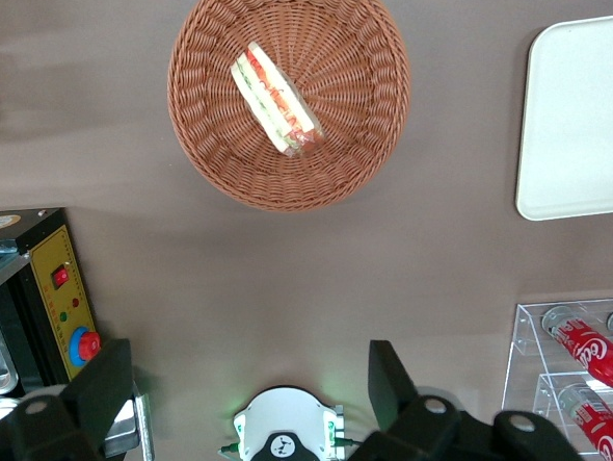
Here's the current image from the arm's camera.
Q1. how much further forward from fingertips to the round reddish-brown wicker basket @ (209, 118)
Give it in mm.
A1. 399 millimetres.

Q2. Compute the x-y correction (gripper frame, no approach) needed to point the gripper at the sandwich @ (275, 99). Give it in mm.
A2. Right by 6 millimetres and up by 133 millimetres.

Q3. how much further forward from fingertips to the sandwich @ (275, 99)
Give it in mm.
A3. 311 millimetres.

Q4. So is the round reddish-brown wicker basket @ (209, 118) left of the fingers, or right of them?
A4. Left.

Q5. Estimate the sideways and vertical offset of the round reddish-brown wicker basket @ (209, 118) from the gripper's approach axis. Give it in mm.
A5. Left by 84 millimetres and up by 119 millimetres.

